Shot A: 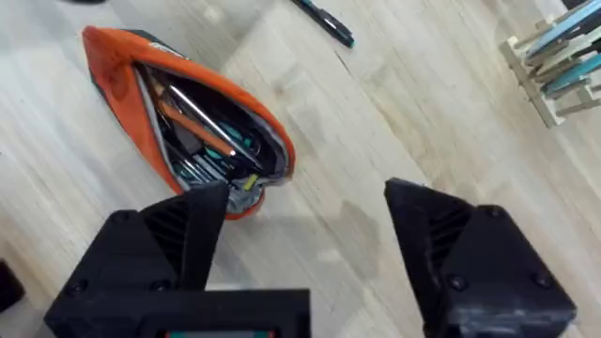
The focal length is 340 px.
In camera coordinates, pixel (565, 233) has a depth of 0.438 m.
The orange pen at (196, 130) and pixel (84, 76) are 0.142 m apart.
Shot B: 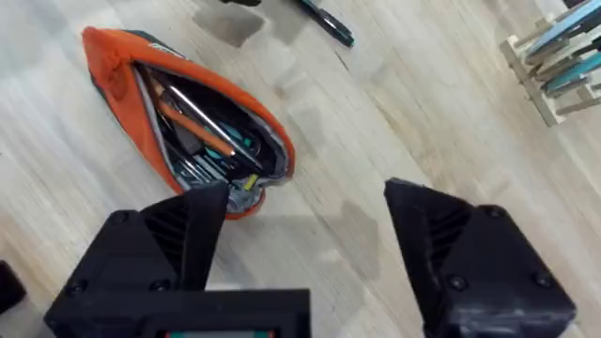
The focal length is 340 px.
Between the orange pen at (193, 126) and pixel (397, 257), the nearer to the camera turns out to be the orange pen at (193, 126).
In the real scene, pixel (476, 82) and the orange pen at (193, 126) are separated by 0.348 m, point to point.
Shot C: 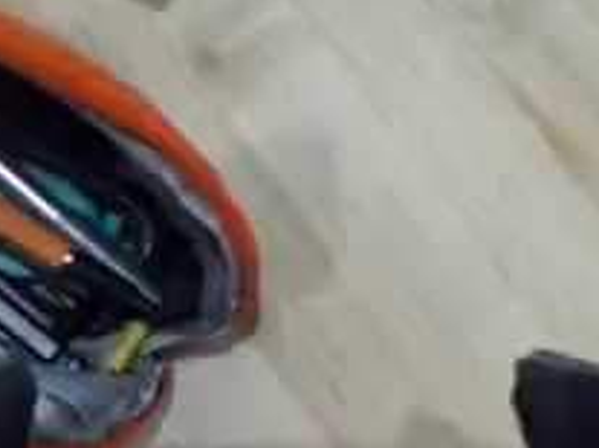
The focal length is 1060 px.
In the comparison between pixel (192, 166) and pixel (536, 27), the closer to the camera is pixel (192, 166).
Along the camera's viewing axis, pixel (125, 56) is 0.392 m out.
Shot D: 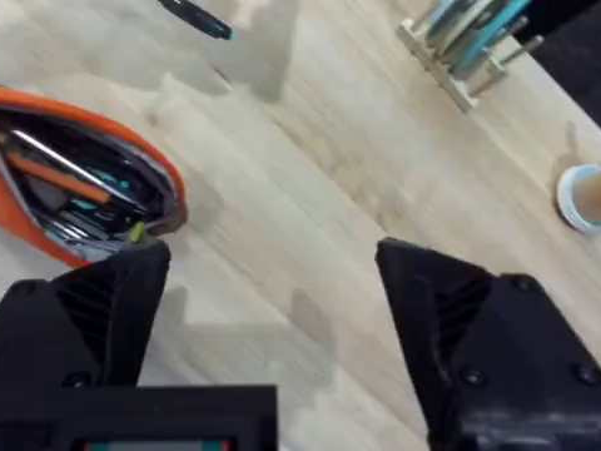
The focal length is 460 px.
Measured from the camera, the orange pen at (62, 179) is 0.353 m away.
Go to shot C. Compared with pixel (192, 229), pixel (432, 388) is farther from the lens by 0.054 m.
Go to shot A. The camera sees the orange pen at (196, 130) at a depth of 0.335 m.
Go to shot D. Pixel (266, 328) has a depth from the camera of 0.430 m.
